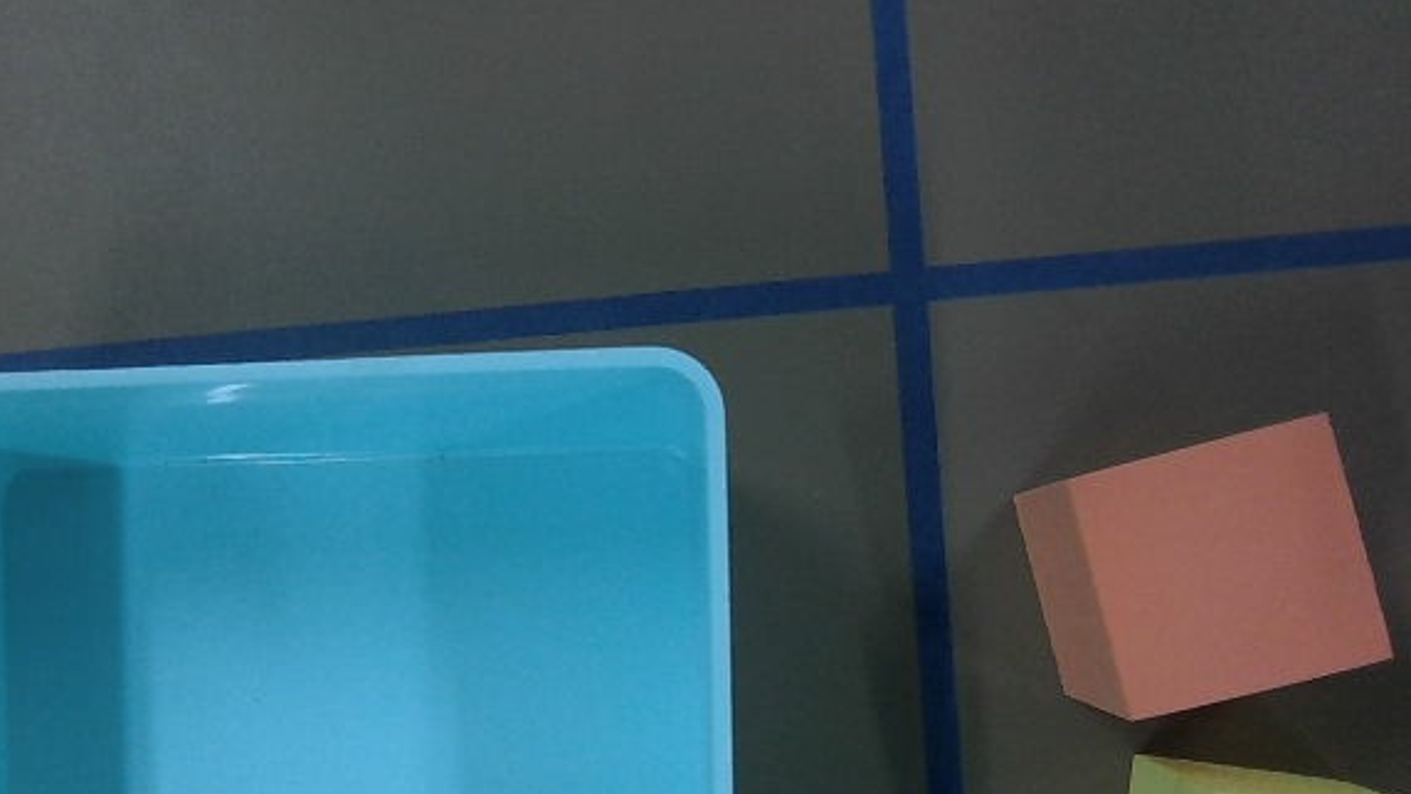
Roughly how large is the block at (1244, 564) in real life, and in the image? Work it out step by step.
Physical span ≈ 8.1 cm
Edges: (1044, 617), (1359, 534)
Apparent span = sqrt((1359 - 1044)^2 + (617 - 534)^2) = 326 px
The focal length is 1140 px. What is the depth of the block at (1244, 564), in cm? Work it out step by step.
Depth = focal length * physical span / apparent span = 1140 * 8.1 / 326 = 28.3 cm
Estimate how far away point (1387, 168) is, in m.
0.33
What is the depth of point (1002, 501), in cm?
33.9
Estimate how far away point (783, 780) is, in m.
0.34
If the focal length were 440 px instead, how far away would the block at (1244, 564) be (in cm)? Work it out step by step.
Depth = focal length * physical span / apparent span = 440 * 8.1 / 326 = 10.9 cm
